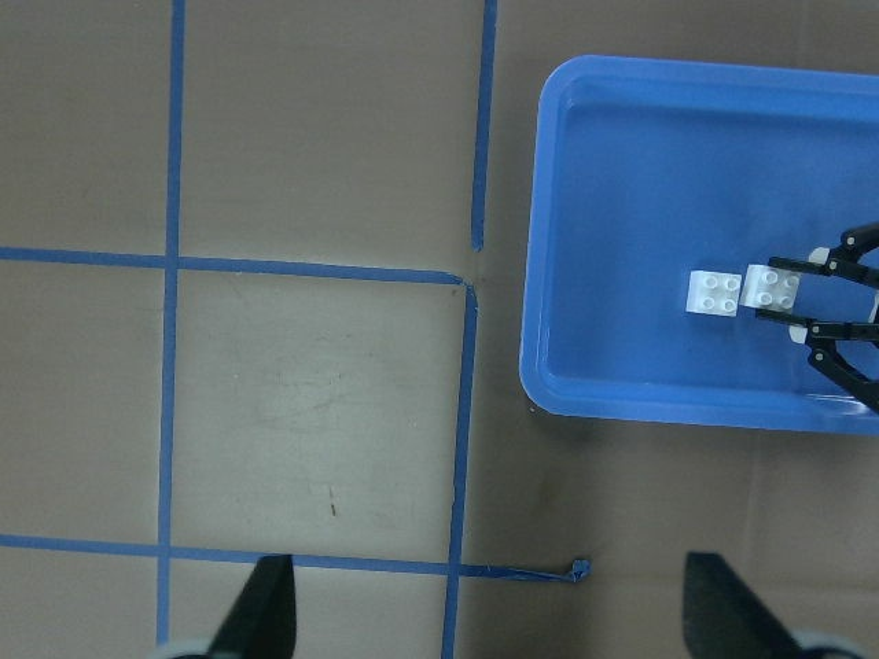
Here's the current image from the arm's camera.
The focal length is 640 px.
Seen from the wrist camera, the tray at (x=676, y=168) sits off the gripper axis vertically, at 5.8 inches up.
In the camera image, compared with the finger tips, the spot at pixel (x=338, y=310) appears higher.
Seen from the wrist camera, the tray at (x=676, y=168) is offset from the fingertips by 6.6 inches to the right.
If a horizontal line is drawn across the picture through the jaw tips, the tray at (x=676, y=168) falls above it.
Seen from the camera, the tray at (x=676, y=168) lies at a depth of 19.6 inches.
